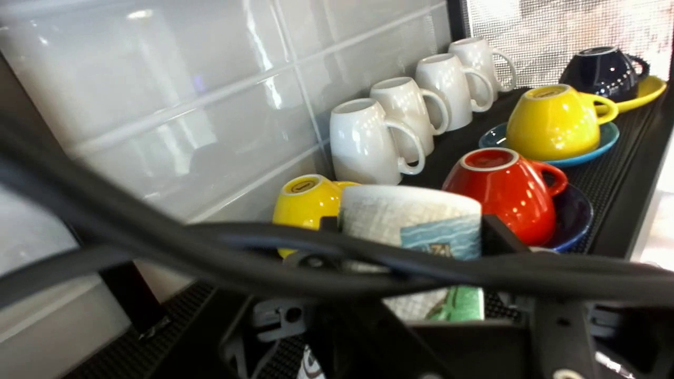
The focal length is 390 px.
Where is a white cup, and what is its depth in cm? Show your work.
Location: (368, 162)
Edge pixels: (330, 141), (420, 141)
Span in pixels = 420 - 330 = 90 px
True span: about 10.5 cm
Distance = focal length * true span / span in pixels = 390 * 10.5 / 90 = 45.5 cm
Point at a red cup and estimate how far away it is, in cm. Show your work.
Location: (492, 177)
Edge pixels: (464, 155), (555, 215)
Span in pixels = sqrt((555 - 464)^2 + (215 - 155)^2) = 109 px
True span: about 8.3 cm
Distance = focal length * true span / span in pixels = 390 * 8.3 / 109 = 29.7 cm
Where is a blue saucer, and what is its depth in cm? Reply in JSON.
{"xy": [492, 140], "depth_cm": 45.4}
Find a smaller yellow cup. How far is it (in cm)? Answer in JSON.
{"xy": [553, 122], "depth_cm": 39.0}
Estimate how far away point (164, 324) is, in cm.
34.0
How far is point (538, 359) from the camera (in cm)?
7.4
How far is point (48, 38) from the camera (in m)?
0.289
